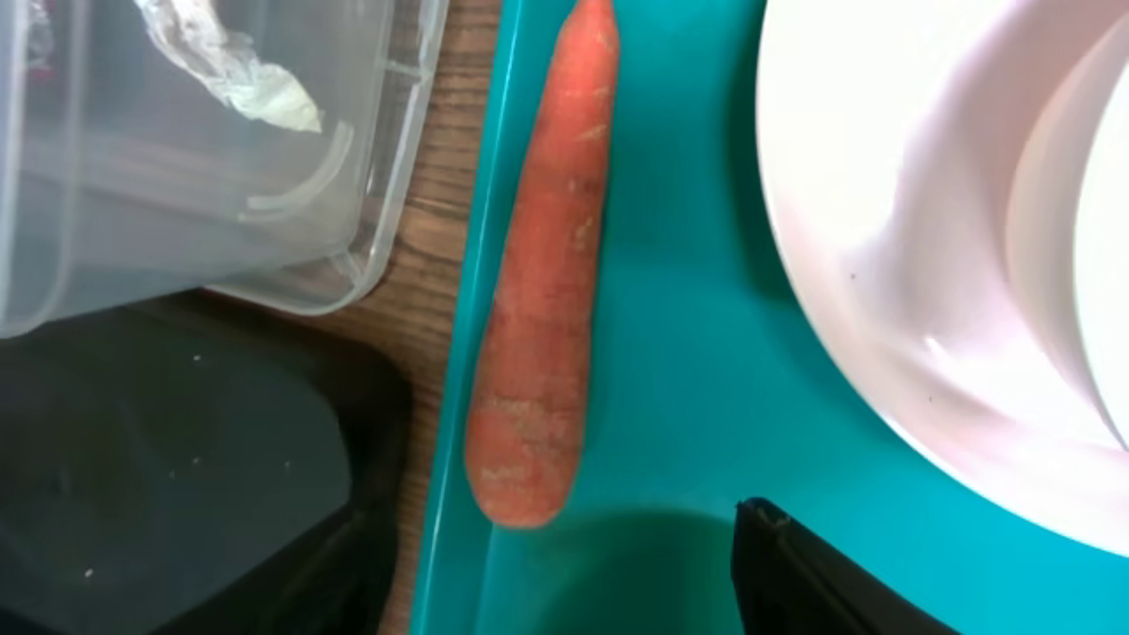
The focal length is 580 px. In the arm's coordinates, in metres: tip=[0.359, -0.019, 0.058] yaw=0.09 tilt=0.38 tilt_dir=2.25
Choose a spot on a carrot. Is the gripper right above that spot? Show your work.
Carrot: pixel (531, 380)
Spot straight below the gripper: (612, 414)
Offset right in the image ≈ -0.015 m
Offset up in the image ≈ 0.014 m
Image right, in the arm's axes = (cos(yaw), sin(yaw)) = (cos(0.09), sin(0.09)) = (0.996, 0.090)
Image up, in the arm's axes = (-sin(yaw), cos(yaw)) = (-0.090, 0.996)
Move = offset right * image right + offset up * image up = -0.015 * (0.996, 0.090) + 0.014 * (-0.090, 0.996) = (-0.016, 0.013) m
Goal = tip + move = (0.359, -0.019) + (-0.016, 0.013) = (0.343, -0.006) m
Distance to move = sqrt((-0.016)^2 + 0.013^2) = 0.021 m
Lined up (within 0.02 m)? 0.021 >= 0.02, so no
